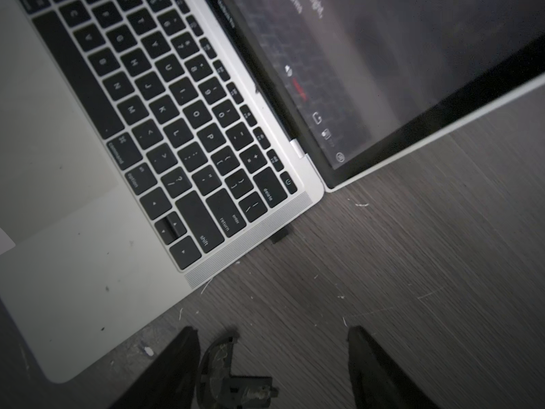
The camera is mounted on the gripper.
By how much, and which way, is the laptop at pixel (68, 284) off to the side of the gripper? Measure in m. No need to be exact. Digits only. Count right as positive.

-0.14

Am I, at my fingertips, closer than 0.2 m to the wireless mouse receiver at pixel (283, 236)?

yes

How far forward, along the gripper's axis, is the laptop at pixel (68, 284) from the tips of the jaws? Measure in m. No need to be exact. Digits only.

0.05

